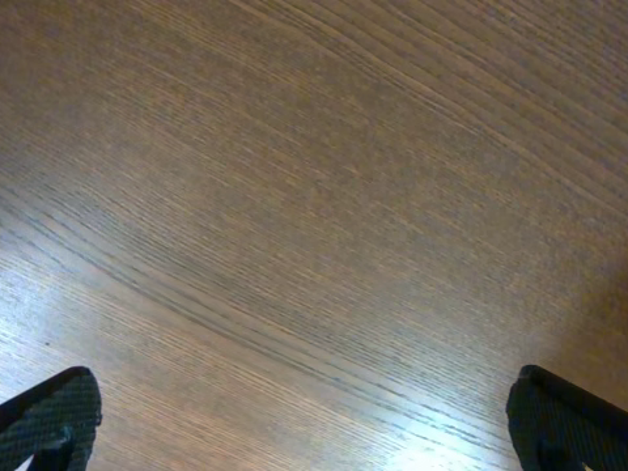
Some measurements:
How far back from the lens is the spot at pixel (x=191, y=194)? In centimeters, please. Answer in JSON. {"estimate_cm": 22.9}
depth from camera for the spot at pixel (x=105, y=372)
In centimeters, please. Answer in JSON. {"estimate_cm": 25.9}
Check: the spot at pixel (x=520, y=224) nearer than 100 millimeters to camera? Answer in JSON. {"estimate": false}
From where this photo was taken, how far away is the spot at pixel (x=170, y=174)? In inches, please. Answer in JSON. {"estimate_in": 8.9}
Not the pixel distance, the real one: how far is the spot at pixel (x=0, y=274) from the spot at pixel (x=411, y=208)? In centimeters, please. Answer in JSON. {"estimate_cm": 23.9}
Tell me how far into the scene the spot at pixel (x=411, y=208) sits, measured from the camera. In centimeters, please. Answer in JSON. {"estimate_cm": 22.6}
